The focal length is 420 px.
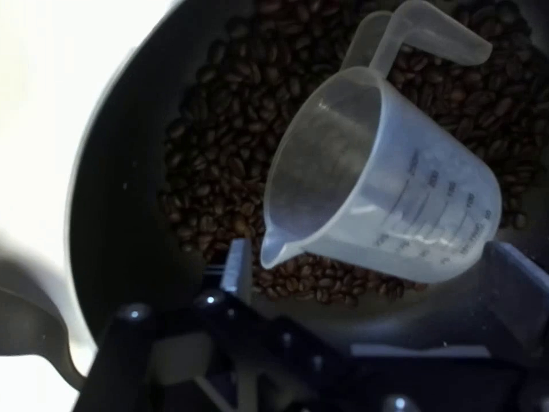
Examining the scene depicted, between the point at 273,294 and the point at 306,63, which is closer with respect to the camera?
the point at 306,63

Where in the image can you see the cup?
[398, 194]

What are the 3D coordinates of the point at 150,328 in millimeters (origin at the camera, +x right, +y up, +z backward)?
(-29, -29, -99)

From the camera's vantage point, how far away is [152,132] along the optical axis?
7.76 inches

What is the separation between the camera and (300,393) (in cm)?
8.2

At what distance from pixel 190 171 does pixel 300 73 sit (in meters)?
0.074

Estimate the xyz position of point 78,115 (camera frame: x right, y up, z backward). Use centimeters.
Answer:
(-9.9, 4.6, -21.4)

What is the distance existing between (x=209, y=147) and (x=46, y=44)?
0.087 m

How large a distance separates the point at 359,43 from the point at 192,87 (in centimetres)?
7.9

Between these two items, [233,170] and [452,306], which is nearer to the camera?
[233,170]

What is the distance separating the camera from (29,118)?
8.39 inches

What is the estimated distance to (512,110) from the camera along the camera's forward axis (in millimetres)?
214

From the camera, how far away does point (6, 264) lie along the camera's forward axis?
0.254 metres

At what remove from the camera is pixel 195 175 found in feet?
0.718

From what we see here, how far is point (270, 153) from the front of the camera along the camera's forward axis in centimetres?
21.8

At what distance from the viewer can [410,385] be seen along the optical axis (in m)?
0.078

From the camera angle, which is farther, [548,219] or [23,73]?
[548,219]

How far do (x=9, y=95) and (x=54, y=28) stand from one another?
0.041m
